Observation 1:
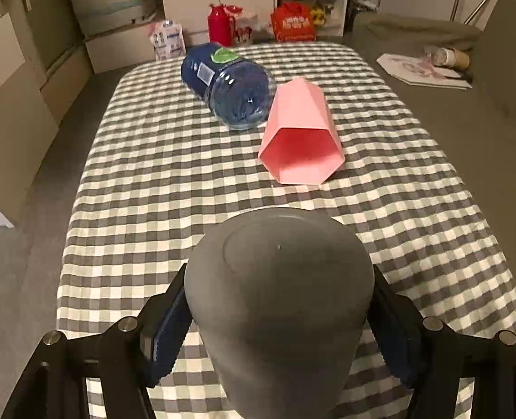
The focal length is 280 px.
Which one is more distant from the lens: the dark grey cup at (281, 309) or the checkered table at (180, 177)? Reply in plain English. The checkered table sits farther back.
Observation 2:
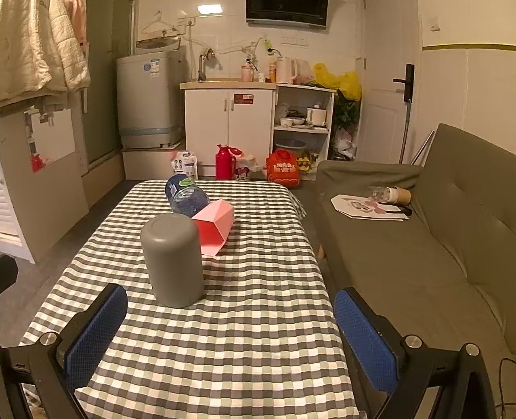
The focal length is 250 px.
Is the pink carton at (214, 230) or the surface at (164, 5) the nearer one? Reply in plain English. The pink carton at (214, 230).
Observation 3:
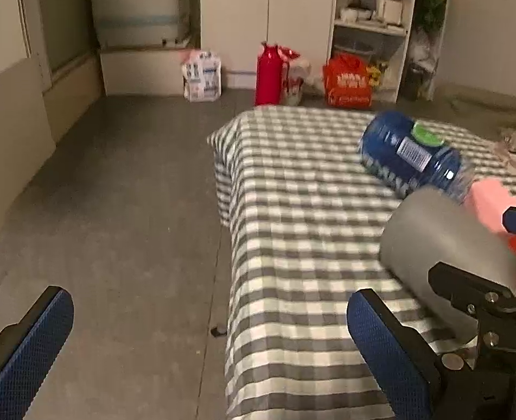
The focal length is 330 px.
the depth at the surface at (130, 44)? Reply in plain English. Roughly 1.516 meters from the viewpoint.
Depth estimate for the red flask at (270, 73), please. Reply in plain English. Roughly 1.401 meters.
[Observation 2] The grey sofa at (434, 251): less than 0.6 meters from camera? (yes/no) no
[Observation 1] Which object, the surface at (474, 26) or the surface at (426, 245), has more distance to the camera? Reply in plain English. The surface at (474, 26) sits farther back.
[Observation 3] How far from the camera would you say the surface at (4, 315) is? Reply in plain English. 0.651 meters.
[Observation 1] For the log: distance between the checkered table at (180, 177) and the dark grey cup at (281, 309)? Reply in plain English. It's about 0.204 meters.
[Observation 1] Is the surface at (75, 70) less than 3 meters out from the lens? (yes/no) yes
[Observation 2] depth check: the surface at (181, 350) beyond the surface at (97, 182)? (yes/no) no
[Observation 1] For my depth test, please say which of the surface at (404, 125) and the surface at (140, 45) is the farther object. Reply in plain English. The surface at (140, 45) lies farther out.
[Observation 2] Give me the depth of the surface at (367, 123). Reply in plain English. It's about 1.921 meters away.
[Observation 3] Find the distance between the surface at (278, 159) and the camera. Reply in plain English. That's 0.350 meters.
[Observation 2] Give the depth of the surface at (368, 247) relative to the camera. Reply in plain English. The depth is 0.782 meters.
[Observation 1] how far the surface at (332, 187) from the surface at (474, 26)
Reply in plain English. 1.334 meters or so.
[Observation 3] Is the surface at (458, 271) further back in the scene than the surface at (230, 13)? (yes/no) no
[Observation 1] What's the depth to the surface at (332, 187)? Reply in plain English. Roughly 0.241 meters.
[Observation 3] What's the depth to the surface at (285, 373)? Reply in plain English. About 0.180 meters from the camera.
